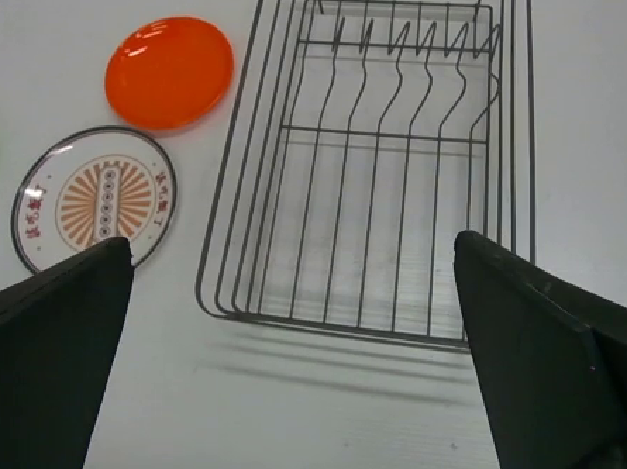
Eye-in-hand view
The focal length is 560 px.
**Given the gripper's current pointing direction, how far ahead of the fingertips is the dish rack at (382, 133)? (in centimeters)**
Roughly 32.4 cm.

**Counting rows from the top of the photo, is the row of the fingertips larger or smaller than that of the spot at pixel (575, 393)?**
The row number is smaller for the fingertips.

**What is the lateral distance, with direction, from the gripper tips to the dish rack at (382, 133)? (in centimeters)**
About 8.1 cm right, I think.

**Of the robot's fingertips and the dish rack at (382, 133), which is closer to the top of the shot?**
The dish rack at (382, 133) is closer to the top edge than the robot's fingertips.

